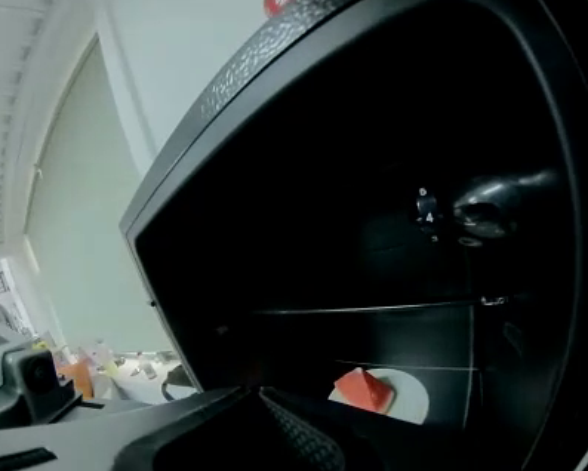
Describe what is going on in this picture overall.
A robot's wrist camera looks into the dark interior of an open black mini fridge. Inside it there is a pale round plate with a red wedge-shaped item on it, and a dial is visible higher up. To the left is a bright room with pale walls and a cluttered surface in the distance.
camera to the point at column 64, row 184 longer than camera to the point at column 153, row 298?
Yep.
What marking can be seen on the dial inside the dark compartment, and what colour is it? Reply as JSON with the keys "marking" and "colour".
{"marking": "numbers, including a 4", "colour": "white"}
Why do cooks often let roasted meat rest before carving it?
Resting helps the meat hold on to its juices so that less runs out when it is cut.
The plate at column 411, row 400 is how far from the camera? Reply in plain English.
Roughly 26.0 cm from the viewpoint.
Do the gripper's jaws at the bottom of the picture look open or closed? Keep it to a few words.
They look closed.
